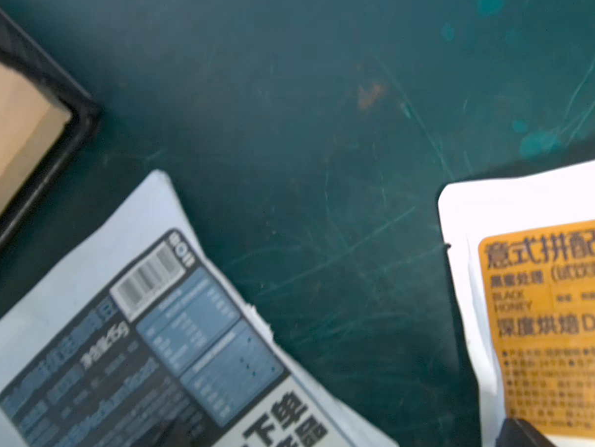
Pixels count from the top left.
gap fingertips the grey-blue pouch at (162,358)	5.7 cm
